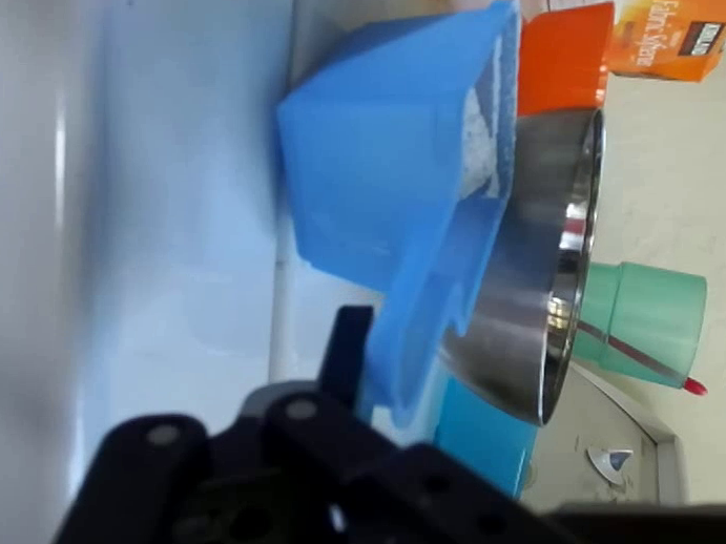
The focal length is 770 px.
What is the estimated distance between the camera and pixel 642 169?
763 mm

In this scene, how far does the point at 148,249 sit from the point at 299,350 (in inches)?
3.18

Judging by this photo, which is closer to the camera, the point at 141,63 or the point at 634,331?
the point at 141,63

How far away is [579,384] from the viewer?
27.69 inches

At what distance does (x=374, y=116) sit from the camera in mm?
155

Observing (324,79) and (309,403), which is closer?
(309,403)

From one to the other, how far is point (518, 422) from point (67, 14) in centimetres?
31.1

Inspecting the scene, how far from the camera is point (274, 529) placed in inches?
4.69

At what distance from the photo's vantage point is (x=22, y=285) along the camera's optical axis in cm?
12.5

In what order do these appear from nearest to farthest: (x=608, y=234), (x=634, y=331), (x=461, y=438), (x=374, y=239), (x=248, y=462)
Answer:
(x=248, y=462) → (x=374, y=239) → (x=461, y=438) → (x=634, y=331) → (x=608, y=234)

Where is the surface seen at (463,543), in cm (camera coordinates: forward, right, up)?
(8.1, 1.1, -2.8)

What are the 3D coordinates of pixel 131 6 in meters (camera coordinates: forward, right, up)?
(0.127, -0.037, 0.043)

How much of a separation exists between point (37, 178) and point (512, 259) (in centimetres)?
15.2

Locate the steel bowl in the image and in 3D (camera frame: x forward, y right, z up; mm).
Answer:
(523,293), at (236, 50, -7)

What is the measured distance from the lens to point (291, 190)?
17.9 cm

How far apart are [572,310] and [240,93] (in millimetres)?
200

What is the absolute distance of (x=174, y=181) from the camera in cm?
14.7

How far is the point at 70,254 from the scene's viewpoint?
0.125m
